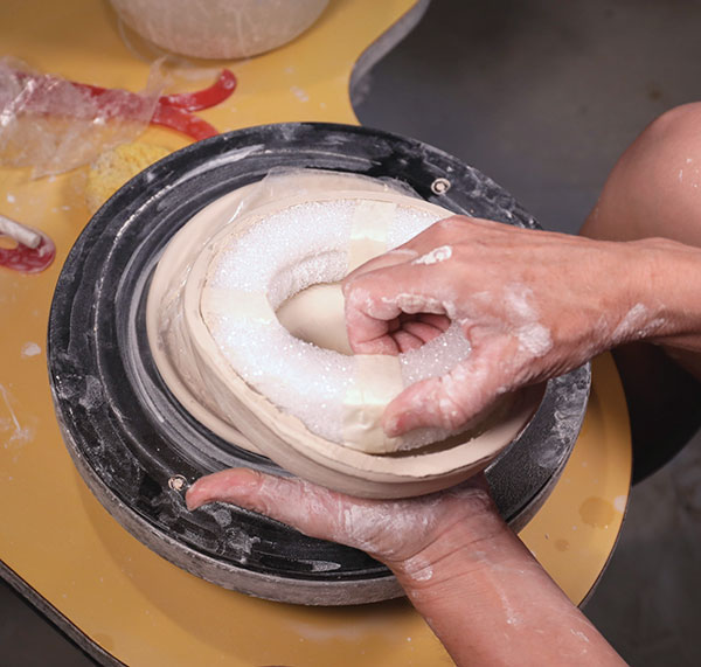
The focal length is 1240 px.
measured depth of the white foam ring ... 71 cm
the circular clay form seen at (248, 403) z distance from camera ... 64 cm
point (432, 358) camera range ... 65 cm
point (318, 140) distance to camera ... 83 cm
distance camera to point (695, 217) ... 83 cm
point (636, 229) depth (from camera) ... 88 cm
